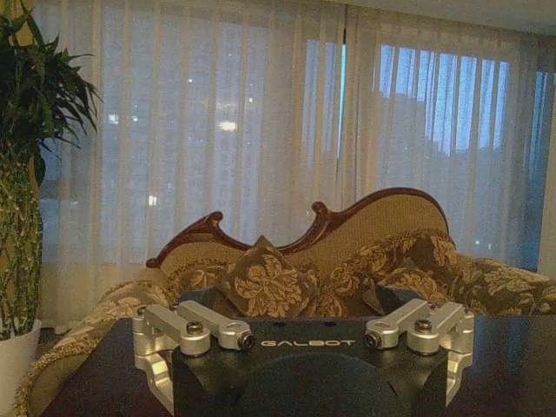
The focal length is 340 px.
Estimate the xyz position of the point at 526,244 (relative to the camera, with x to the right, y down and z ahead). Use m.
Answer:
(2.038, 0.260, 2.807)

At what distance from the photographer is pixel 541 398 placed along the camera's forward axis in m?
0.41

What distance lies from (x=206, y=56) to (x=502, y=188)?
8.268 ft

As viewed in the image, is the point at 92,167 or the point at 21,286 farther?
the point at 92,167

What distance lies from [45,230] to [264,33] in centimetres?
199.3

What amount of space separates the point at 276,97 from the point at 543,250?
2.10 m

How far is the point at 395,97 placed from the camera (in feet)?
8.61

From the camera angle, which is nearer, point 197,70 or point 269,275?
point 269,275

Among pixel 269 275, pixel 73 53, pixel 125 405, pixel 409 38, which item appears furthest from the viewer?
pixel 409 38

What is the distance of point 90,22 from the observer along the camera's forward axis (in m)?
2.18

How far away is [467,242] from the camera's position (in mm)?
2781

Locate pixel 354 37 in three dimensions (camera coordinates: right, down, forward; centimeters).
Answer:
(55.4, -130.2, 252.8)

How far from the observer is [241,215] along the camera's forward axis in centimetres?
248.2

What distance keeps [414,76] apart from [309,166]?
3.596ft

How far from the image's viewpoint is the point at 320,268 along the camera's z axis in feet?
5.89

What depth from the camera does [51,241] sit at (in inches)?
88.67

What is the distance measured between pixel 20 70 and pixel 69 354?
1229mm

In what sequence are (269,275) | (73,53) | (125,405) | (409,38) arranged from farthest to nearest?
(409,38) → (73,53) → (269,275) → (125,405)

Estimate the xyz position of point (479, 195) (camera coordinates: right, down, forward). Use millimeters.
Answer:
(1621, -147, 2763)

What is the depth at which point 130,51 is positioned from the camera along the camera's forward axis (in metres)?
2.25

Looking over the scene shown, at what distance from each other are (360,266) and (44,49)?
173.8 cm

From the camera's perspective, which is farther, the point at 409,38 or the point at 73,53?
the point at 409,38

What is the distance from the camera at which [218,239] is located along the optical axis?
1812 millimetres
